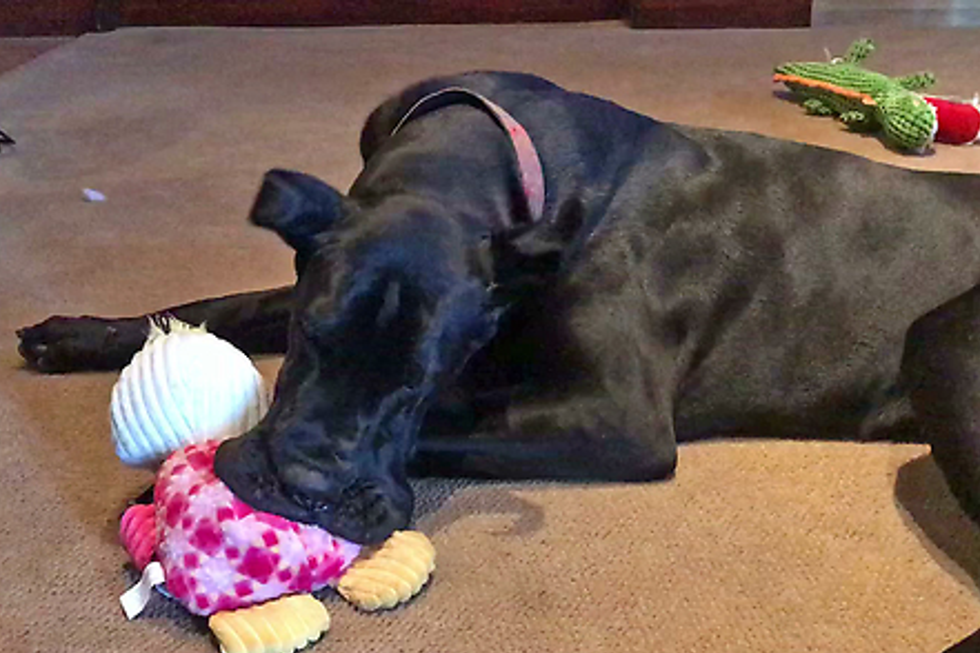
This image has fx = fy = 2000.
Tell me the distance between the camera and the pink floral plush toy located at column 227, row 529. Reply in plain English.
Answer: From the viewpoint of this photo, the pink floral plush toy located at column 227, row 529 is 1.66 metres away.
Estimate depth: the surface at column 221, row 405. Reply in plain English.
Answer: The distance from the camera to the surface at column 221, row 405 is 1.77 metres.
How far is the surface at column 538, row 240 from where the picture was taken? Reply in plain English.
Answer: In camera coordinates, the surface at column 538, row 240 has a depth of 1.77 metres.
Range to the surface at column 963, row 474? Reply in plain English.
Answer: The camera depth at the surface at column 963, row 474 is 1.76 metres.
please estimate depth for the surface at column 565, row 538
Reply in plain English.
Answer: The surface at column 565, row 538 appears at a camera distance of 1.82 metres.
